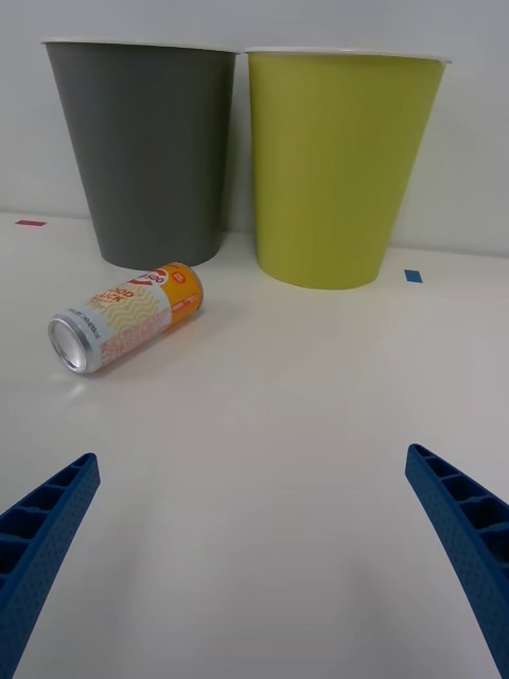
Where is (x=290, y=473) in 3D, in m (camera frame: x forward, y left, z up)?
(0.261, -0.023, -0.084)

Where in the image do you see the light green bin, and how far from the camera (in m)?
(334, 164), 0.406 m

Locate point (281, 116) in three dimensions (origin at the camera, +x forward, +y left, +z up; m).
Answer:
(0.401, -0.028, 0.218)

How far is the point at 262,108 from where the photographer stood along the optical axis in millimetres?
415

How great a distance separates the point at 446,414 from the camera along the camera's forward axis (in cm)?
31.3

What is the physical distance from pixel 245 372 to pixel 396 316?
190mm

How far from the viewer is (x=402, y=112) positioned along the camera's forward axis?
1.258ft

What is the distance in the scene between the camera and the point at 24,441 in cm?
27.1

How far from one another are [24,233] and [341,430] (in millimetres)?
547

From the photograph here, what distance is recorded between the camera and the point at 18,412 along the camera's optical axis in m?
0.295

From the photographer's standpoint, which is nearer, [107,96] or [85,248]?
[107,96]

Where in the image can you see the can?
(126,315)

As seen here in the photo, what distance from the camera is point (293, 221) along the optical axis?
453 mm

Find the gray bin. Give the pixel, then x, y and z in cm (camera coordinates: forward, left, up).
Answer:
[144,154], at (43.2, 11.3, 19.4)

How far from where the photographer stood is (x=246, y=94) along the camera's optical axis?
52.1cm

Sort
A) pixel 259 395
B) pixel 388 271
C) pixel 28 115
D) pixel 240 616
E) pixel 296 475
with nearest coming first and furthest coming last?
1. pixel 240 616
2. pixel 296 475
3. pixel 259 395
4. pixel 388 271
5. pixel 28 115

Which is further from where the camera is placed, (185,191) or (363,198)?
(185,191)

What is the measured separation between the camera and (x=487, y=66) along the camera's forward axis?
18.66 inches

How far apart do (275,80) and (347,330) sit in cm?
24.6

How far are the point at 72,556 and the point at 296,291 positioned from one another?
34.6 cm
